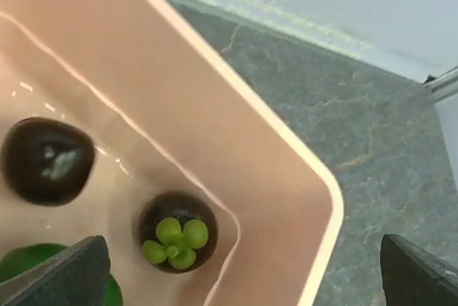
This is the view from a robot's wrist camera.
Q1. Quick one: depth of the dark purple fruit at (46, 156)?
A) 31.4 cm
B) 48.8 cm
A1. A

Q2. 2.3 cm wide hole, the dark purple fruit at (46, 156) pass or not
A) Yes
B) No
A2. B

